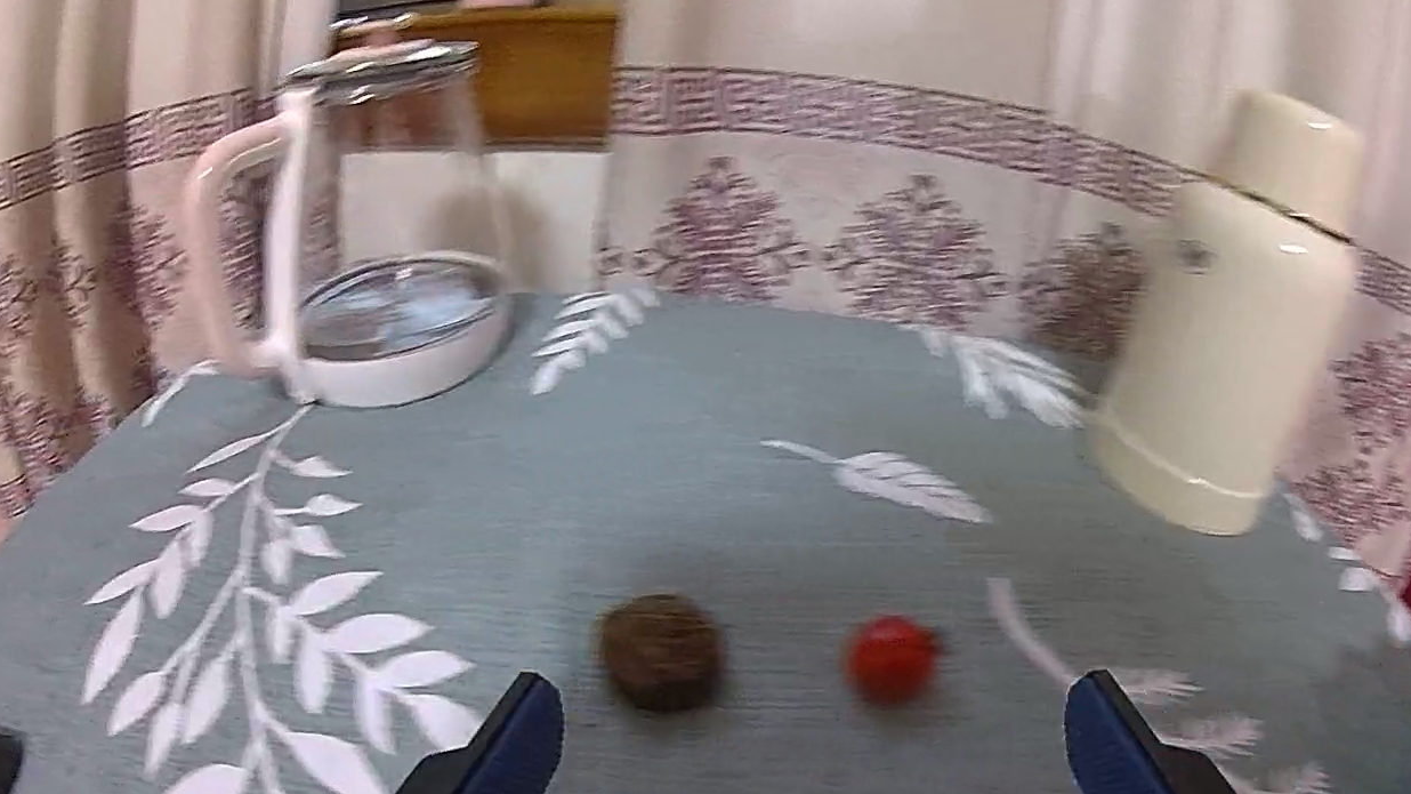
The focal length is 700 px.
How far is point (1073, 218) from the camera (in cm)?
54.4
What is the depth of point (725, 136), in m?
0.471
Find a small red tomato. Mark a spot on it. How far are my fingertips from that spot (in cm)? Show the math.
Where the fingertips would meet: at (807, 677), depth ≈ 13.1 cm
Small red tomato: at (887, 654), depth ≈ 22.3 cm
Forward = object depth - fingertip depth = 22.3 - 13.1 = 9.2 cm
Right of the fingertips ≈ 2.6 cm
Down from the fingertips ≈ 1.7 cm
Total distance = sqrt(forward^2 + right^2 + down^2) = sqrt(9.2^2 + 2.6^2 + 1.7^2) = 9.7 cm
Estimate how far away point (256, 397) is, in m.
0.312
